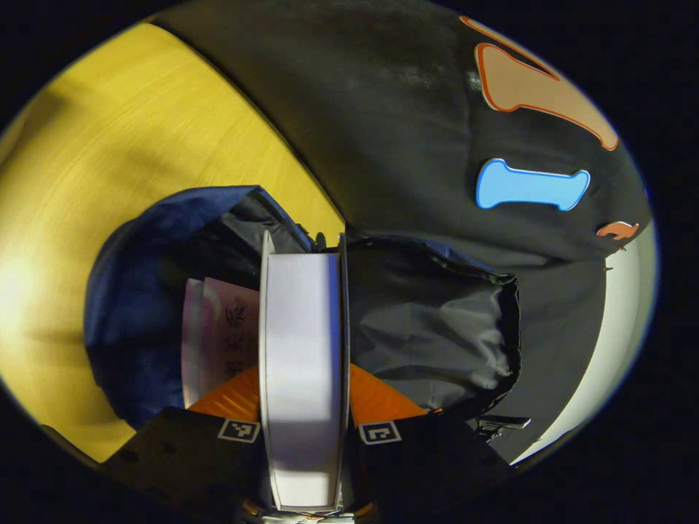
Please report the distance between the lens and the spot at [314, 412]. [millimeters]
84
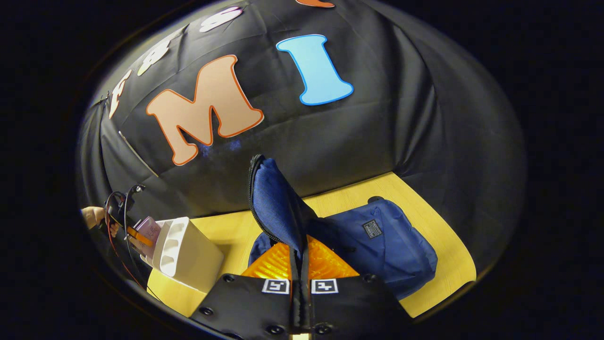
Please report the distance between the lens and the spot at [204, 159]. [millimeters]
421
